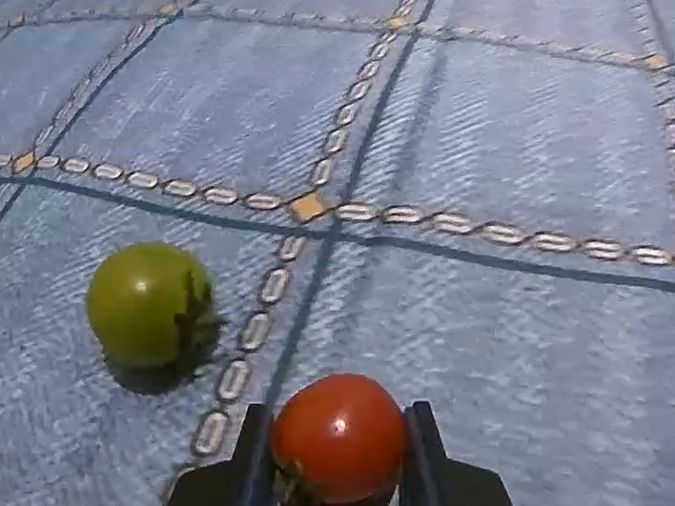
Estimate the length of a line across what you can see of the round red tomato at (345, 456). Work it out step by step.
Real span ≈ 2.6 cm
Edges: (317, 380), (362, 502)
Span in the image = √((362 - 317)² + (502 - 380)²) = 130 px
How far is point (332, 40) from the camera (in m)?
0.26
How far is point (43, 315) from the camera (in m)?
0.17
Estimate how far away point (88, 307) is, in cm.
14.8
